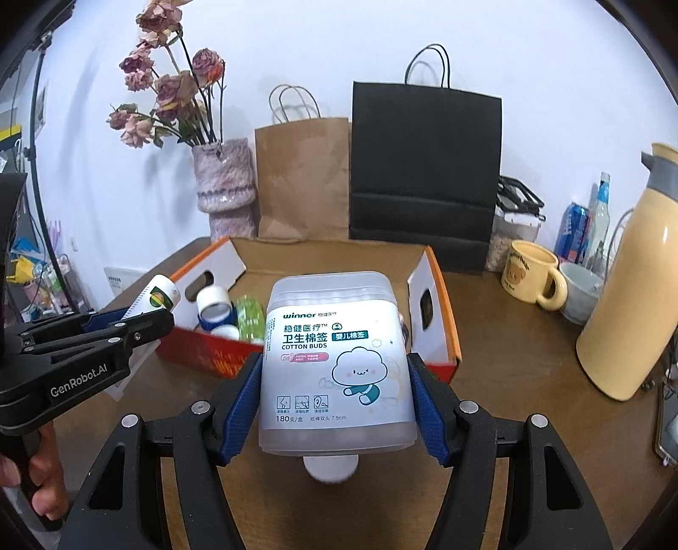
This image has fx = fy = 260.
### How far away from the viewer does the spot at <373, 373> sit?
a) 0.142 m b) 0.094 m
b

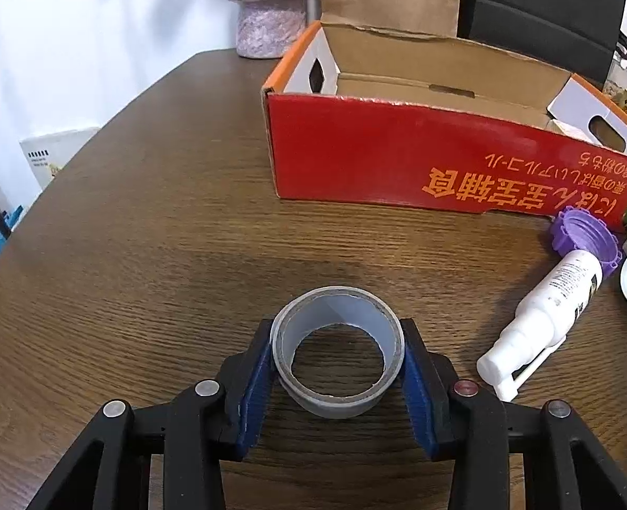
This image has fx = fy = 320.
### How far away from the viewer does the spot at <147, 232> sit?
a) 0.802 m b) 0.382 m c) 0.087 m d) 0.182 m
d

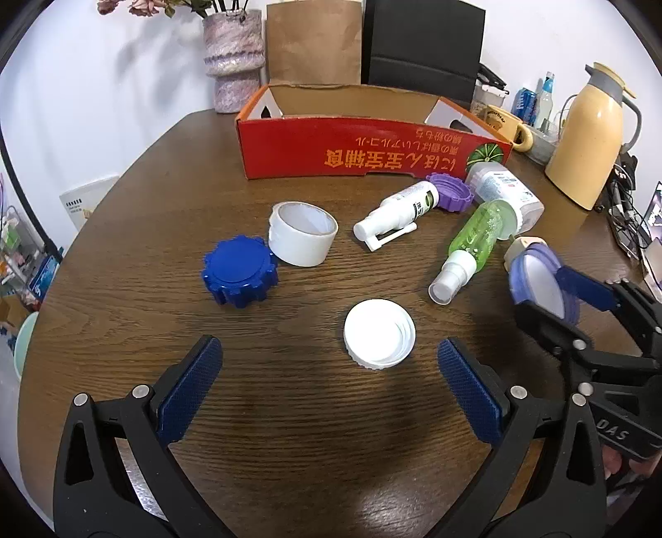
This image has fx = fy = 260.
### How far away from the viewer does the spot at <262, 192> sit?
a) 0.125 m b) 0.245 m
b

